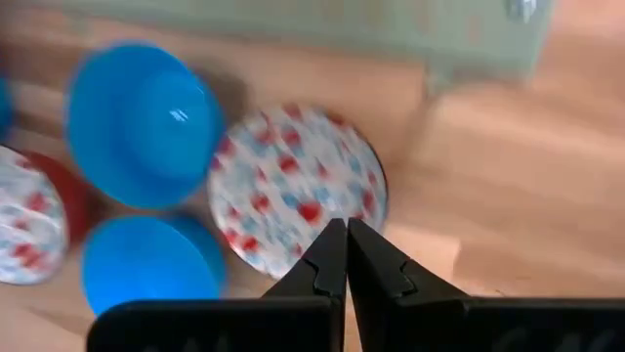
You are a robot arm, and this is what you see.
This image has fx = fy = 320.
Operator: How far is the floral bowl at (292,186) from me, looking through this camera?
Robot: 0.223 m or so.
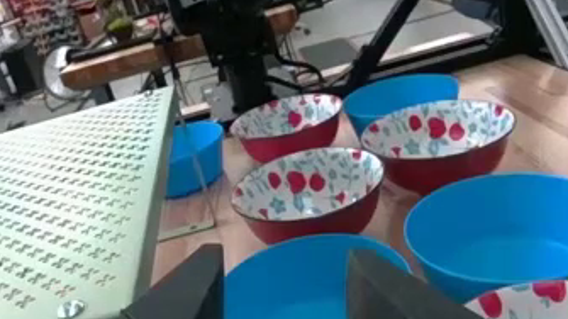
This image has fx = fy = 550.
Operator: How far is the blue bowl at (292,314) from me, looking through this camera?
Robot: 0.369 m or so.
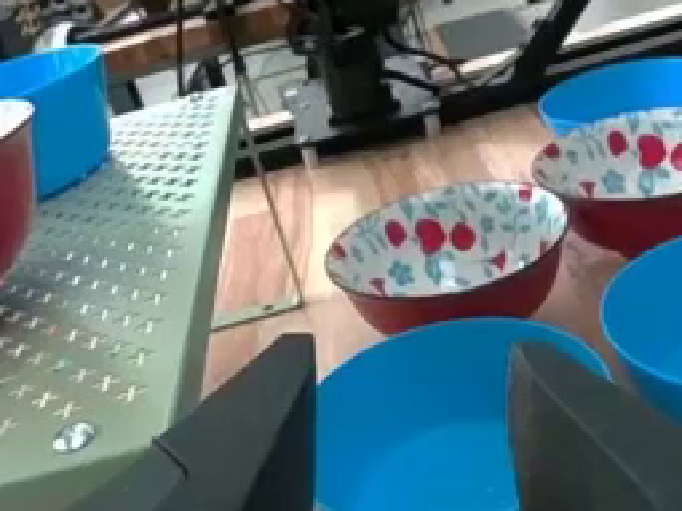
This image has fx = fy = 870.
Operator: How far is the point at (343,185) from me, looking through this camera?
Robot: 0.699 m or so.
